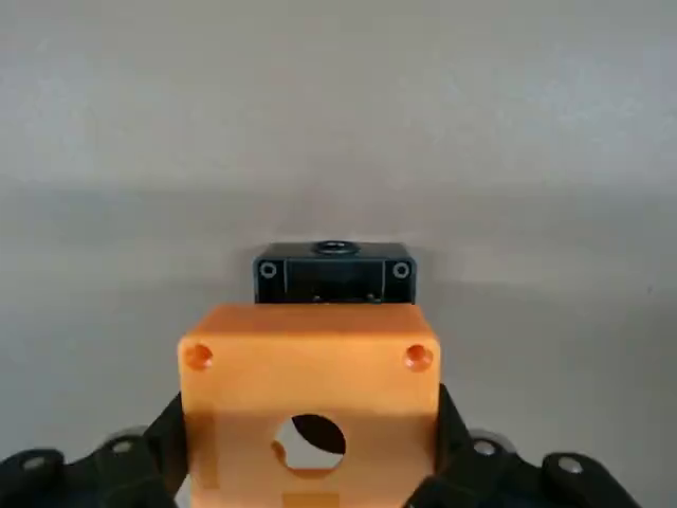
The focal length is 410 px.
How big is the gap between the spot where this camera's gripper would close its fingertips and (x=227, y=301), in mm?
81

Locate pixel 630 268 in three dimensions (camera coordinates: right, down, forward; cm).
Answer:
(14.7, 0.4, 20.5)

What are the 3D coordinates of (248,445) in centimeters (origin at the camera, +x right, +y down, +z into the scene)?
(-2.7, 5.5, 12.1)

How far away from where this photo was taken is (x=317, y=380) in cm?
11.8

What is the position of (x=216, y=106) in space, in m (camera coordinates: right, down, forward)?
(-0.058, -0.072, 0.192)

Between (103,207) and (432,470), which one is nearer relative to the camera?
(432,470)

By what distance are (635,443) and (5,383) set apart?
1.149ft

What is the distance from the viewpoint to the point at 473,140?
0.193 meters

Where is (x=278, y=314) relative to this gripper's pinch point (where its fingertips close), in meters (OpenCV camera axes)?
(-0.012, -0.032, -0.018)

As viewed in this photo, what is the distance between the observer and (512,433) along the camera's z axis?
0.742 ft

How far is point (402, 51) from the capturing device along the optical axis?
0.607 ft

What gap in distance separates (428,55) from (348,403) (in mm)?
155

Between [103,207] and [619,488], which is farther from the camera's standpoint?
[103,207]

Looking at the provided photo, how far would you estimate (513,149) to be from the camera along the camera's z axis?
19.4cm

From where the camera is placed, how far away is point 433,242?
204 mm

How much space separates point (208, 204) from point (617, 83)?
7.86 inches

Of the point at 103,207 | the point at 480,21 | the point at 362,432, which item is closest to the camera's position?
the point at 362,432

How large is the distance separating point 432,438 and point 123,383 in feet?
0.589

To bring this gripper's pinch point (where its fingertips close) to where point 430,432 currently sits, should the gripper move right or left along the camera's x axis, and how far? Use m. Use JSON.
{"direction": "right", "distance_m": 0.035}

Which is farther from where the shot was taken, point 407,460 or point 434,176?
point 434,176

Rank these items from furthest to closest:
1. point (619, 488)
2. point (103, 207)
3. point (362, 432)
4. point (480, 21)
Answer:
point (103, 207), point (480, 21), point (362, 432), point (619, 488)

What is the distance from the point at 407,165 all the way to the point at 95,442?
0.230 meters

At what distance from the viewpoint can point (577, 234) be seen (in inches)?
7.95

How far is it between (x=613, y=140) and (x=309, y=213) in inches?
5.83

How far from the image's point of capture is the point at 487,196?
19.9 cm

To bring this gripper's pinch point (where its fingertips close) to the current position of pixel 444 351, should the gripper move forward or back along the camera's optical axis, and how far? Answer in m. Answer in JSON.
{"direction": "forward", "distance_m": 0.060}

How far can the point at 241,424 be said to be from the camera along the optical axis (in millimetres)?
121
